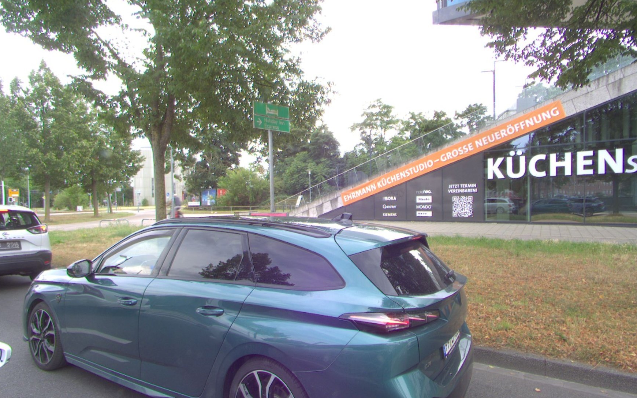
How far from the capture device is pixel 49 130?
2936 centimetres

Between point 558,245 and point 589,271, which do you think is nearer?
point 589,271

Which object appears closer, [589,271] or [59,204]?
[589,271]

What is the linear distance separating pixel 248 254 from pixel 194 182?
199ft

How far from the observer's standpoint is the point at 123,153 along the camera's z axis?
3785 centimetres

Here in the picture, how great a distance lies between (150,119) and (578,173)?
16.1 meters

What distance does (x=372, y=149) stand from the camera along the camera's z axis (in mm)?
54264

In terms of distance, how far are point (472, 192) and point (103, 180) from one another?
37388 millimetres

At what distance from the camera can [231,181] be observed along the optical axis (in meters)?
52.8

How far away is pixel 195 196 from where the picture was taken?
64.0 metres

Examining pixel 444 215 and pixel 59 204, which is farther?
pixel 59 204

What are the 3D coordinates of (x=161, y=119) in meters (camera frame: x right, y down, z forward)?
(-3.71, -1.80, 8.66)

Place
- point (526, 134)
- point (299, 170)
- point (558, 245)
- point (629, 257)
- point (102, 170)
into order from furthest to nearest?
point (299, 170) > point (102, 170) > point (526, 134) > point (558, 245) > point (629, 257)

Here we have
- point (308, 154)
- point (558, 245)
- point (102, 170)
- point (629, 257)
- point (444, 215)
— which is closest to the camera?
point (629, 257)

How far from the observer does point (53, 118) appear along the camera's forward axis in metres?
28.8

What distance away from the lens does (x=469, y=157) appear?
17.5m

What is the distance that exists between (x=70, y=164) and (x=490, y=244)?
1151 inches

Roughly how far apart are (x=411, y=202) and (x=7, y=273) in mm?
16540

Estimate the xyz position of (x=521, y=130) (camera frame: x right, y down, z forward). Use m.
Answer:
(9.24, -3.02, 16.17)

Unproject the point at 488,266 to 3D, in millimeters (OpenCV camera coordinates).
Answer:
(3537, 1336, 7319)

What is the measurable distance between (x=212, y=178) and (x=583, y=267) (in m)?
56.5

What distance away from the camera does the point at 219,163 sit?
59.9 metres

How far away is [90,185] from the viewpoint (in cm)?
3815
